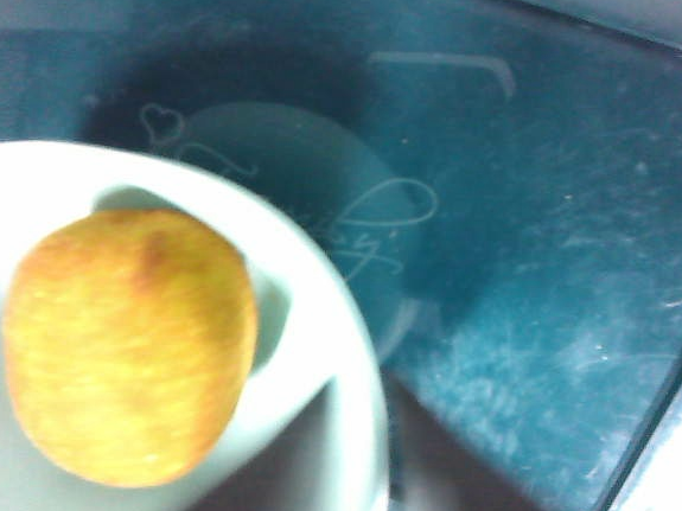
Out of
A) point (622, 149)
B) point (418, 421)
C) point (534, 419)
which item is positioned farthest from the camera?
point (534, 419)

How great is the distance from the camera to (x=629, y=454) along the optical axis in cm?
15.4

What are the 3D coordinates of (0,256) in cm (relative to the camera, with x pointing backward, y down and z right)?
(-12.4, 0.0, -7.7)

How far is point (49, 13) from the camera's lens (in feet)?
0.478

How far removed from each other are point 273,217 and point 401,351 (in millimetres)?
67

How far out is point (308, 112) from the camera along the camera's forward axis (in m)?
0.141

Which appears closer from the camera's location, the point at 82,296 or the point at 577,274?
the point at 82,296

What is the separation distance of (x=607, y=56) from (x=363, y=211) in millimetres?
70

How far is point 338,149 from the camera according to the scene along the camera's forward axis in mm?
143

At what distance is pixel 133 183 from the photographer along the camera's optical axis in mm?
115

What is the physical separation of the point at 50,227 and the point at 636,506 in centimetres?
17.9

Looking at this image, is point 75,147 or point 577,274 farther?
point 577,274

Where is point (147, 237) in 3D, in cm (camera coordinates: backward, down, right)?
(-11.6, -0.4, -4.1)

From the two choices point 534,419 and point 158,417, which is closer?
point 158,417

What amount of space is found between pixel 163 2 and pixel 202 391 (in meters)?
0.098

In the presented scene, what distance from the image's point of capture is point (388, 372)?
160mm

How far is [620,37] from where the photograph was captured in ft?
0.403

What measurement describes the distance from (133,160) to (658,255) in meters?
0.127

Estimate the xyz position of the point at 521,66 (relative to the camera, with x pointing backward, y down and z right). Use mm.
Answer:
(-129, -46, 44)

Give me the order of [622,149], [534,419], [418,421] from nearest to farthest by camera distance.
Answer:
[418,421]
[622,149]
[534,419]

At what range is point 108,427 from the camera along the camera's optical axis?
0.112 metres

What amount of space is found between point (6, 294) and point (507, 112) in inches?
5.07

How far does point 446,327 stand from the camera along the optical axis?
15.2cm
